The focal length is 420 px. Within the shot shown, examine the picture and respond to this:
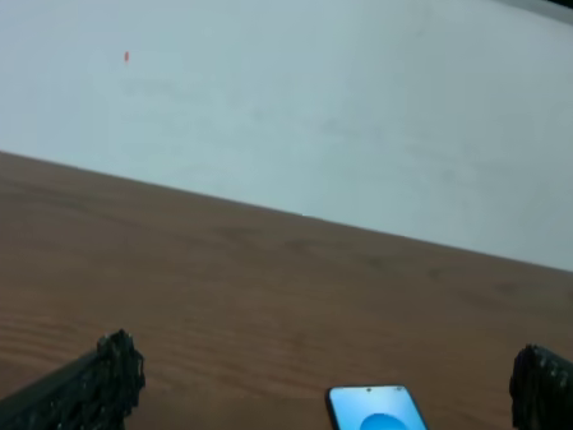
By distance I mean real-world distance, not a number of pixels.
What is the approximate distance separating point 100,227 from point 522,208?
610mm

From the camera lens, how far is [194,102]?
0.574m

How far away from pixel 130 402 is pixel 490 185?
634mm

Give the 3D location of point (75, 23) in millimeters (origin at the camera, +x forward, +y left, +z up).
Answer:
(539, 259, 237)

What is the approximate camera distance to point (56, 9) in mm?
534

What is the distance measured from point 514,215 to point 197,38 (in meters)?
0.542

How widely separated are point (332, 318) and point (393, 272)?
153mm

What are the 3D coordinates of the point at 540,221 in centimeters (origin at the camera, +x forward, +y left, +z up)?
(64.7, -42.0, -1.0)

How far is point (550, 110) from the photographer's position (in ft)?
1.871

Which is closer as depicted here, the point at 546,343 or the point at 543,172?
the point at 546,343

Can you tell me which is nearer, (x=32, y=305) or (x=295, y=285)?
(x=32, y=305)

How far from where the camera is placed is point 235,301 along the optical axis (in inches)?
16.52

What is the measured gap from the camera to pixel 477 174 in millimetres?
612

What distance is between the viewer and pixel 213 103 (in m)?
0.574

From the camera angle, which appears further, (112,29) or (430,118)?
(430,118)

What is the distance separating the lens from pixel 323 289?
1.556ft

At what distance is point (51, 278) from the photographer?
0.394m

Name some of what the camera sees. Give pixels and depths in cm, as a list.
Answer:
- pale wall [323,106]: 57.3 cm
